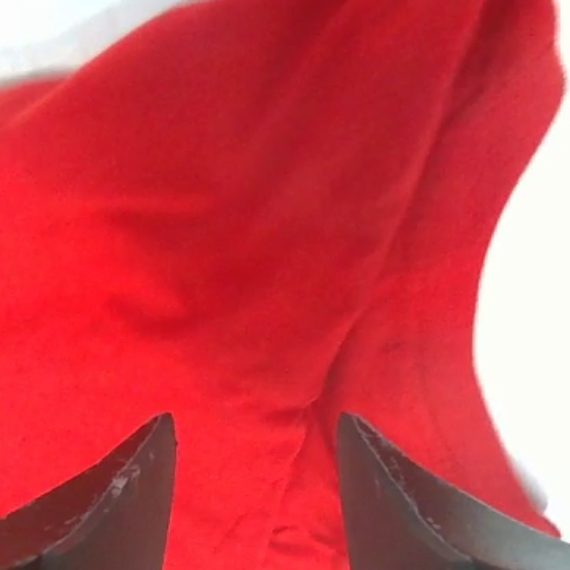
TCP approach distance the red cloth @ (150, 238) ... 2.3 inches
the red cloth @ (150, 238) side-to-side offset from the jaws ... 1.2 inches left
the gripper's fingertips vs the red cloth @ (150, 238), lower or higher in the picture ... lower
